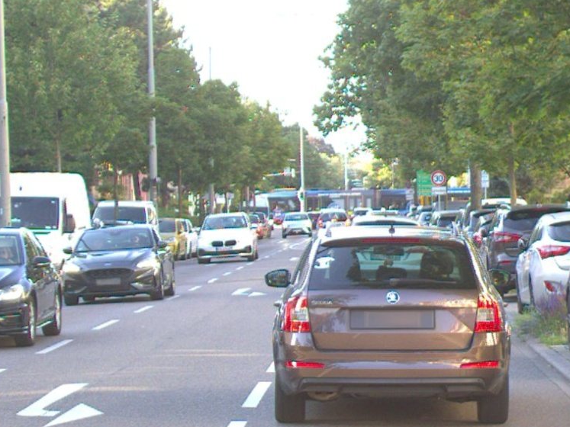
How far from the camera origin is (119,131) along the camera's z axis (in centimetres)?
6299

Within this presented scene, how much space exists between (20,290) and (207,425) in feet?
40.3

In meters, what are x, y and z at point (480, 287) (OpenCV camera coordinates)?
(1.35, 0.51, 18.02)

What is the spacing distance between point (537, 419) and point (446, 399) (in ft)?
7.21

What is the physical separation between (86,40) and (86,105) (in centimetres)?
155

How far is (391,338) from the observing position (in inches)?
707

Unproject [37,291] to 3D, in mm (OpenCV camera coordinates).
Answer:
(-2978, 932, 31676)

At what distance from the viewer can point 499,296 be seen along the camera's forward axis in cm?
1802

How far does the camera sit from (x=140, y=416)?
20.3 m

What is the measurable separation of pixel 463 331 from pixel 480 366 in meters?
0.27

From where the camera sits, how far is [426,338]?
1797 centimetres

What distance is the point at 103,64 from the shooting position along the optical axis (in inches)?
2438

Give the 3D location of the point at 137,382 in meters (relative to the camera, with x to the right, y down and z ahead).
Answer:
(-1.35, 1.55, 24.16)

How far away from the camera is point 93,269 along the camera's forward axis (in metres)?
48.3

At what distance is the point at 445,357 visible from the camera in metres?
17.9

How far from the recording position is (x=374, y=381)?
1795 cm
